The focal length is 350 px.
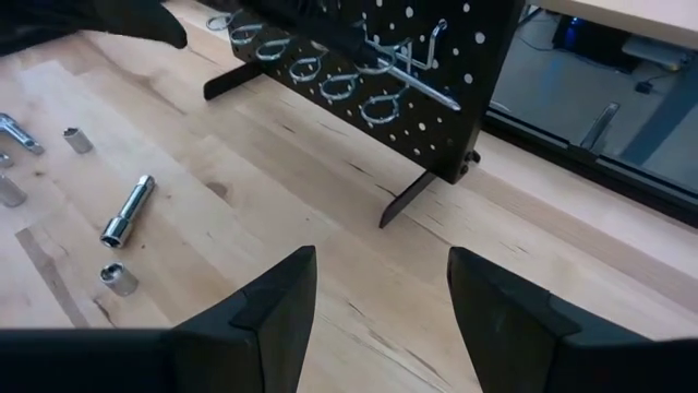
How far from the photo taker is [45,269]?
25.9 centimetres

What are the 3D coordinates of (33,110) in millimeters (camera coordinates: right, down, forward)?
(-352, -97, 385)

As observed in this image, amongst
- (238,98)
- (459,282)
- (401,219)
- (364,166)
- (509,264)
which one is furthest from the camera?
(238,98)

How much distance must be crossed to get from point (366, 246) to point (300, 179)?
0.091 meters

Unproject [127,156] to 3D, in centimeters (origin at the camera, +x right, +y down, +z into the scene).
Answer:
(-21.6, -4.0, 33.7)

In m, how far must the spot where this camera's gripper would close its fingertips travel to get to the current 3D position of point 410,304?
0.145

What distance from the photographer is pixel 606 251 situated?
265 millimetres

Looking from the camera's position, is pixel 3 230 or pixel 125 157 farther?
pixel 125 157

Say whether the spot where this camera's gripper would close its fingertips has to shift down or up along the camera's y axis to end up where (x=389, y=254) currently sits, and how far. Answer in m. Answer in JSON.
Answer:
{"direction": "down", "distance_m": 0.024}

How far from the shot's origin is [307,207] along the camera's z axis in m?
0.295

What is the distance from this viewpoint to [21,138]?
13.36 inches

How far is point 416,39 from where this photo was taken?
0.230 m

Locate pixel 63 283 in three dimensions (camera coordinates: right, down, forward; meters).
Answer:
(-0.208, 0.061, 0.252)

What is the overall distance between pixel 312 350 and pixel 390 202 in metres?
0.134

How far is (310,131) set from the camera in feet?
1.178

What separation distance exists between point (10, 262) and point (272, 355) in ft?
1.034

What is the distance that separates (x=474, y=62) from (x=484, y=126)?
15.4 cm

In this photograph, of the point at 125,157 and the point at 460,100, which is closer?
the point at 460,100

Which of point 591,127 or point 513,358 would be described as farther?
point 591,127

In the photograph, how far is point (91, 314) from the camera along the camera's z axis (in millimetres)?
236

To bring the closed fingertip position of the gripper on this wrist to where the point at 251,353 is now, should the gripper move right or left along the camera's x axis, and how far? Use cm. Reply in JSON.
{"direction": "left", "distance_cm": 2.6}

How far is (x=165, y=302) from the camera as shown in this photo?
24.2 cm

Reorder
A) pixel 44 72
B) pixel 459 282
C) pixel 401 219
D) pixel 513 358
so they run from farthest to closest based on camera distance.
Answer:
pixel 44 72 > pixel 401 219 > pixel 459 282 > pixel 513 358

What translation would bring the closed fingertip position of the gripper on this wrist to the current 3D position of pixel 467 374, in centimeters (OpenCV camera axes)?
(6.0, 8.8, 10.2)

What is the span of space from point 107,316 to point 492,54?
0.975 ft

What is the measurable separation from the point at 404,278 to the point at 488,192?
0.114 meters

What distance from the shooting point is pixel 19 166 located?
32.9cm
